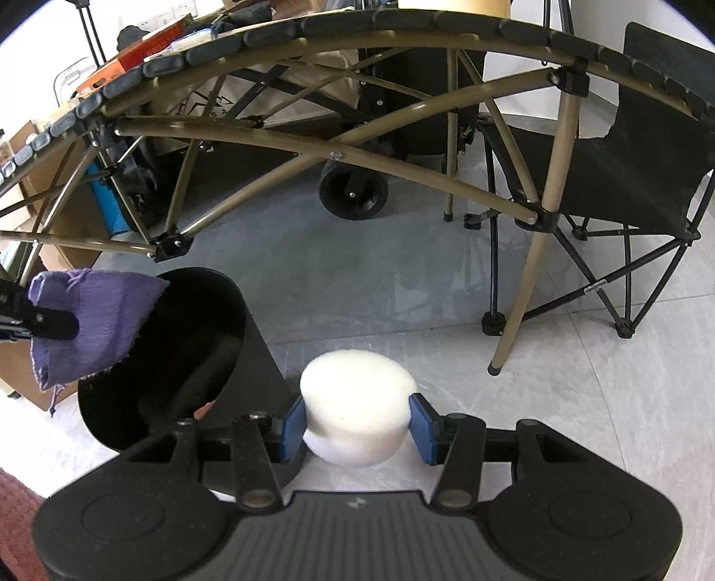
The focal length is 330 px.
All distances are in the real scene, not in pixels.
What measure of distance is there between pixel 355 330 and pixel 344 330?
0.064ft

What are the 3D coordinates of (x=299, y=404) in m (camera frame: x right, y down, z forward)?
(-0.024, 0.032, 0.127)

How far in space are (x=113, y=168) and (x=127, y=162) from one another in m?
0.056

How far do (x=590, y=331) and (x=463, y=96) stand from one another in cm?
55.3

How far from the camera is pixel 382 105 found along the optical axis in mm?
593

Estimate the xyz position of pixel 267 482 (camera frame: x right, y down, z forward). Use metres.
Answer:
(-0.019, 0.034, 0.063)

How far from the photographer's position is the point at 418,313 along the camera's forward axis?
620mm

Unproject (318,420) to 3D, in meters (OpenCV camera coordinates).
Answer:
(-0.017, 0.040, 0.131)

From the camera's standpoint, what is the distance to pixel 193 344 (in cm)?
43.3

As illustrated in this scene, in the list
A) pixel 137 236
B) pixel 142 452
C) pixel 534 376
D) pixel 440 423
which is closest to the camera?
pixel 142 452

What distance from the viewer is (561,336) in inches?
21.86

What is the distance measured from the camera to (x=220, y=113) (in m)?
0.637

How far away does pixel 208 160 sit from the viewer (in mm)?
1188

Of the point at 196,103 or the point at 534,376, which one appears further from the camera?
the point at 196,103

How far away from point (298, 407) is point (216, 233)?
0.872 meters

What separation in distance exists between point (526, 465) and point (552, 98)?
1593mm

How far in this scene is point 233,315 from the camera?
0.384 metres

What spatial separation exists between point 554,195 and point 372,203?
551 millimetres

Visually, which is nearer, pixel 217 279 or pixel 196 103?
pixel 217 279

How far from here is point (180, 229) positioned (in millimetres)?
905

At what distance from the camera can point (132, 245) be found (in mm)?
305

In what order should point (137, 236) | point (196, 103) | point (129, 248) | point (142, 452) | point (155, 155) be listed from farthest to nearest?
point (137, 236) → point (155, 155) → point (196, 103) → point (129, 248) → point (142, 452)

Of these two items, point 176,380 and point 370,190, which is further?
point 370,190
